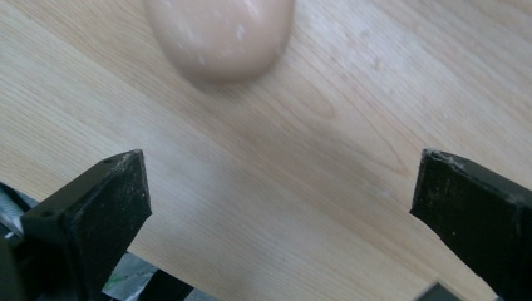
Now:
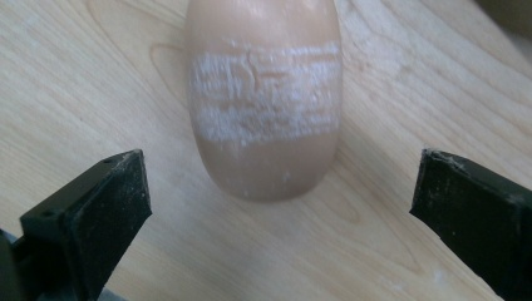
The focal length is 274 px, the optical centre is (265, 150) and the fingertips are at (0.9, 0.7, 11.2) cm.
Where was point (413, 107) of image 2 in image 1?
out of view
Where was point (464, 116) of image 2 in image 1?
out of view
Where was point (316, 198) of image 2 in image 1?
[284, 90]
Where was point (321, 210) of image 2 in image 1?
[291, 103]
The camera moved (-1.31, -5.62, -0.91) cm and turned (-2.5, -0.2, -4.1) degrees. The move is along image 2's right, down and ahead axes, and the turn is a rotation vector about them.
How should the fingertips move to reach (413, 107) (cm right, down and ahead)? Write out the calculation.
Match in image 1: out of view, so can't triangulate
Depth ≈ 12.0 cm
Right of the camera = (x − centre x) × depth ÷ focal length = (413 − 265) × 12.0 ÷ 274 = 6.5 cm
Down from the camera = (y − centre y) × depth ÷ focal length = (107 − 150) × 12.0 ÷ 274 = -1.9 cm
Offset = (right, down, depth) − fingertips = (6.5, -1.9, 12.0) − (0.9, 0.7, 11.2) = (5.6, -2.6, 0.8) cm
Would the fingertips close on that exact spot? no
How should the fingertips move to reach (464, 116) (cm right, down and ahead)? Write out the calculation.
Match in image 1: out of view, so can't triangulate
Depth ≈ 12.1 cm
Right of the camera = (x − centre x) × depth ÷ focal length = (464 − 265) × 12.1 ÷ 274 = 8.8 cm
Down from the camera = (y − centre y) × depth ÷ focal length = (116 − 150) × 12.1 ÷ 274 = -1.5 cm
Offset = (right, down, depth) − fingertips = (8.8, -1.5, 12.1) − (0.9, 0.7, 11.2) = (7.9, -2.2, 0.9) cm
Would the fingertips close on that exact spot? no
